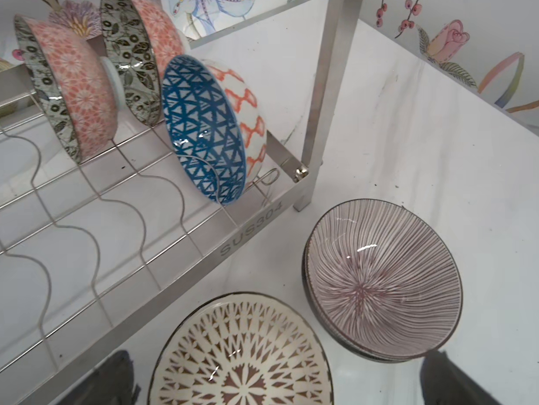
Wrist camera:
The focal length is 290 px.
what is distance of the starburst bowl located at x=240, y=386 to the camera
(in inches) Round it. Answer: Approximately 9 inches.
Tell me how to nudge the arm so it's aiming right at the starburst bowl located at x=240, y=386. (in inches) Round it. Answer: 1 inch to the left and 5 inches down.
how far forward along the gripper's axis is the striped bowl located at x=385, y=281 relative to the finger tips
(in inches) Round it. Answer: Approx. 5 inches.
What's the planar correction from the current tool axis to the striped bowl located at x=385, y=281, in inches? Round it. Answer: Move 4 inches to the right and 3 inches down.
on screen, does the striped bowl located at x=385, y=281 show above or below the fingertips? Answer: In the 2D image, the striped bowl located at x=385, y=281 is above the fingertips.
